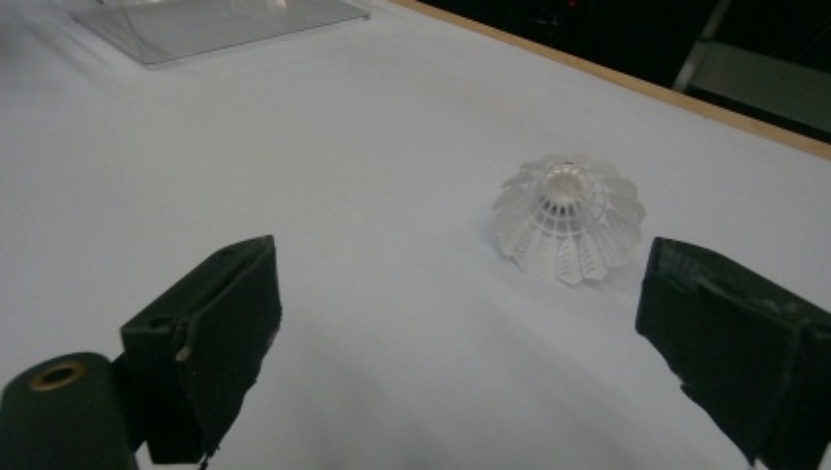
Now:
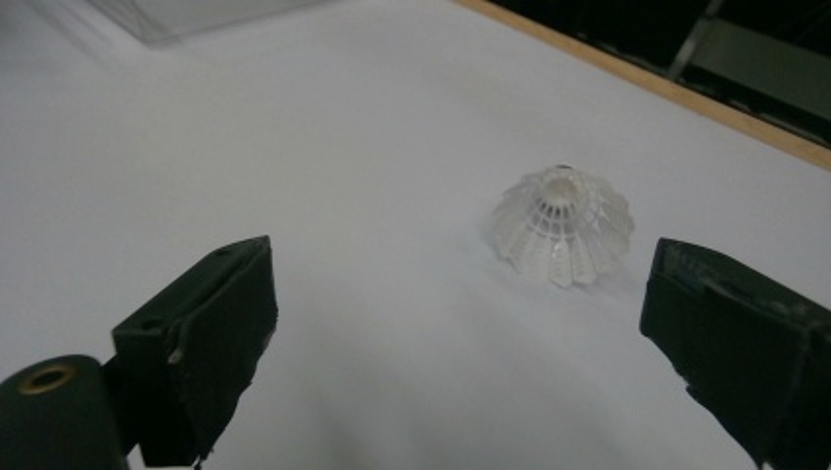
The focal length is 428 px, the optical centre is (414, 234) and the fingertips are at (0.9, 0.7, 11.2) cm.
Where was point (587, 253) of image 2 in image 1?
[596, 249]
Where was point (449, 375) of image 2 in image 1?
[451, 378]
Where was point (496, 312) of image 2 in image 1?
[500, 312]
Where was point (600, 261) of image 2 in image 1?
[611, 256]
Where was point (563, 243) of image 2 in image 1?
[570, 241]
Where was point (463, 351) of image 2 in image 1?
[465, 353]
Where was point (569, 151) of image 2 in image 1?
[571, 150]
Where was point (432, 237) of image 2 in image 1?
[430, 238]
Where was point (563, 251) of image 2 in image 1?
[570, 249]
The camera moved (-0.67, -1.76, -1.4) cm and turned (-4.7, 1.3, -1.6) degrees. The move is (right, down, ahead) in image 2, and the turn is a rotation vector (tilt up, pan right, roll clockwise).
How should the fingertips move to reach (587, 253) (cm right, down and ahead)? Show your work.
Same point in image 1: (596, 249)
Lens distortion: small
With the camera's turn undone = (596, 249) rotated by (4.7, -1.3, 1.6) degrees = (585, 219)
Parallax in y = 219 - 253 = -34 px
Pixels from centre = 219 - 234 = -15 px
Depth = (focal length * move down - pixels from centre * move ahead) / parallax = (428 * (-1.76) - (-15) * (-1.4)) / (-34) = (-753.28 - 21) / (-34) = -774.28 / (-34) = 22.8 cm
Right of the camera = (x - centre x) * depth / focal length = (587 - 414) * 22.8 / 428 = 9.2 cm
Down from the camera = (y - centre y) * depth / focal length = (253 - 234) * 22.8 / 428 = 1.0 cm
Offset = (right, down, depth) - fingertips = (9.2, 1.0, 22.8) - (0.9, 0.7, 11.2) = (8.3, 0.3, 11.6) cm
Would closing now pinch that exact spot? no
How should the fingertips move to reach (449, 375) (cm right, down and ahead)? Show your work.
Same point in image 1: (451, 378)
Lens distortion: small
With the camera's turn undone = (451, 378) rotated by (4.7, -1.3, 1.6) degrees = (437, 341)
Parallax in y = 341 - 375 = -34 px
Pixels from centre = 341 - 234 = 107 px
Depth = (focal length * move down - pixels from centre * move ahead) / parallax = (428 * (-1.76) - 107 * (-1.4)) / (-34) = (-753.28 - (-149.8)) / (-34) = -603.48 / (-34) = 17.7 cm
Right of the camera = (x - centre x) * depth / focal length = (449 - 414) * 17.7 / 428 = 1.4 cm
Down from the camera = (y - centre y) * depth / focal length = (375 - 234) * 17.7 / 428 = 5.8 cm
Offset = (right, down, depth) - fingertips = (1.4, 5.8, 17.7) - (0.9, 0.7, 11.2) = (0.5, 5.1, 6.5) cm
Would closing now pinch that exact spot? no
